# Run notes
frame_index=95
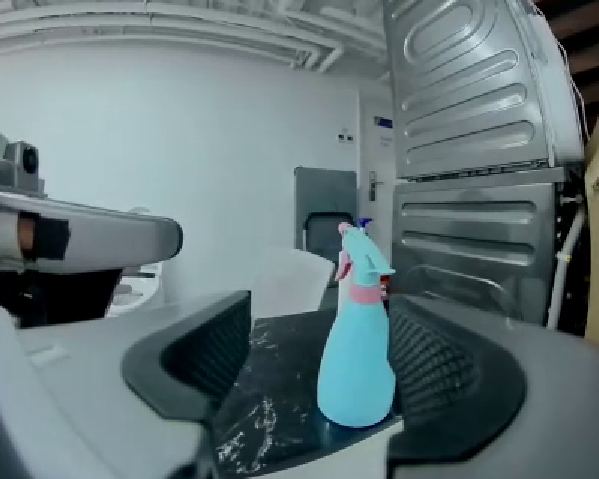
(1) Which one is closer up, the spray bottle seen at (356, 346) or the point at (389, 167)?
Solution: spray bottle seen at (356, 346)
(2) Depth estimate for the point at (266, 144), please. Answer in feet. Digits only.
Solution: 6.2
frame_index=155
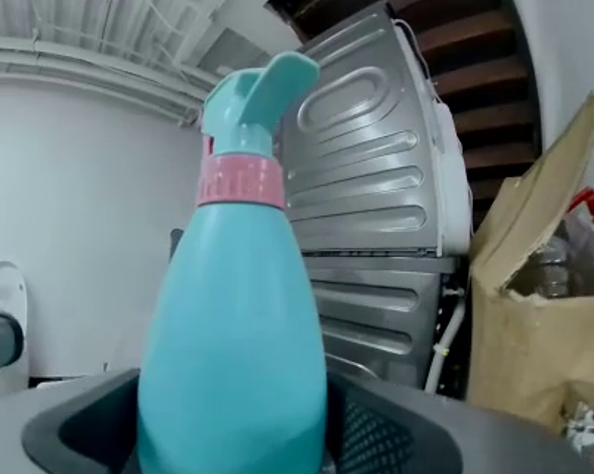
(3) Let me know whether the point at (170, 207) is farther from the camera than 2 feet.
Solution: yes
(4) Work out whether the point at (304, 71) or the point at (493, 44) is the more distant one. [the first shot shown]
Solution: point at (304, 71)
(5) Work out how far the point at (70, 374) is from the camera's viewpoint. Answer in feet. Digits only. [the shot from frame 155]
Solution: 2.9
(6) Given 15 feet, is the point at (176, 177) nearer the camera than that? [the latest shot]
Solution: yes
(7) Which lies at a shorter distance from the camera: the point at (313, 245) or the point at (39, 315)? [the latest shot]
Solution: point at (313, 245)
